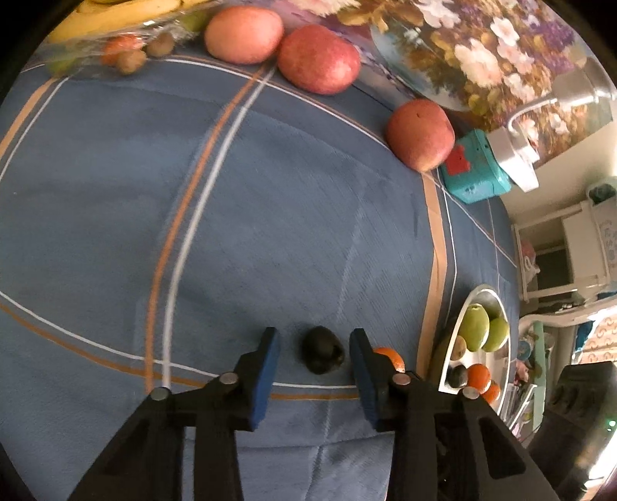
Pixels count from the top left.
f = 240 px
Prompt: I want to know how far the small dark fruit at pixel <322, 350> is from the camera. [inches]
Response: 4.7 in

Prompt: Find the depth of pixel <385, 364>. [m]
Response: 0.087 m

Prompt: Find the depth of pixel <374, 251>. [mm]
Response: 167 mm

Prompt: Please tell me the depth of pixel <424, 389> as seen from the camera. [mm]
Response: 70 mm

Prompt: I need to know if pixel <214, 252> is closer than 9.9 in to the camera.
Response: yes

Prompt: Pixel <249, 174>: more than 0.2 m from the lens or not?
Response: no

